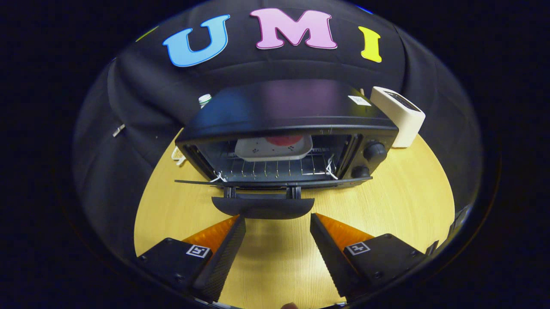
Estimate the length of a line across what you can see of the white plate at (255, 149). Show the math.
Physical size ≈ 15.1 cm
Edges: (235, 150), (312, 146)
Size in pixels = √((312 - 235)² + (150 - 146)²) = 77 px
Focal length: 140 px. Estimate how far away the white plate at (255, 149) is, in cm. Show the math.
Depth = focal length × physical size / size in pixels = 140 × 15.1 / 77 = 27.5 cm
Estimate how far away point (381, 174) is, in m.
0.282
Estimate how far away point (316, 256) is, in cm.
18.7
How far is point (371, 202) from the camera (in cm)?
24.3
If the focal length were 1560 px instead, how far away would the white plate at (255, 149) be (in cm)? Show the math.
Depth = focal length × physical size / size in pixels = 1560 × 15.1 / 77 = 305.9 cm
